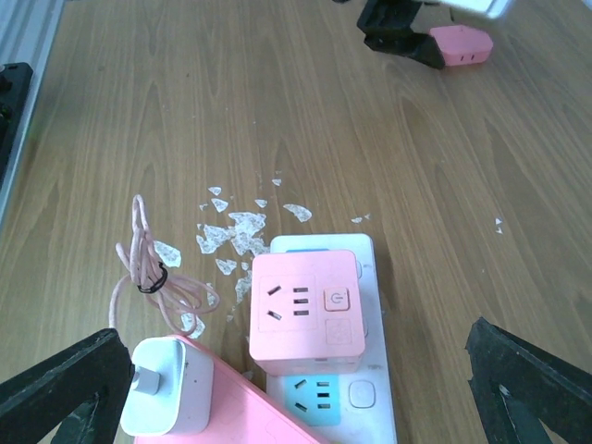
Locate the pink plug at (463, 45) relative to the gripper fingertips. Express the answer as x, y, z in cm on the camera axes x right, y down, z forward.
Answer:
(19.1, -23.7, 31.7)
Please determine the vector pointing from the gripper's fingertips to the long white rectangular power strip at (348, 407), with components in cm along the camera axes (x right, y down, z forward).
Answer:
(3.1, 8.0, 12.4)
